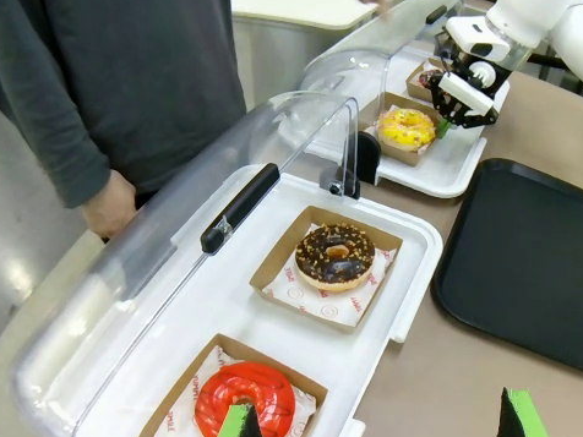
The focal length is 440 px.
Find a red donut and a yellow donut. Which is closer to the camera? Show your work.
Red donut: at (252, 383), depth ~ 40.0 cm
Yellow donut: at (406, 127), depth ~ 68.4 cm
Comparison: 40.0 < 68.4
Answer: red donut
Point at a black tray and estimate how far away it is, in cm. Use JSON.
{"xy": [533, 271], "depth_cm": 56.3}
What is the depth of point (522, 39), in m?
0.531
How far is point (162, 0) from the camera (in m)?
0.450
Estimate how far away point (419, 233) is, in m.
0.564
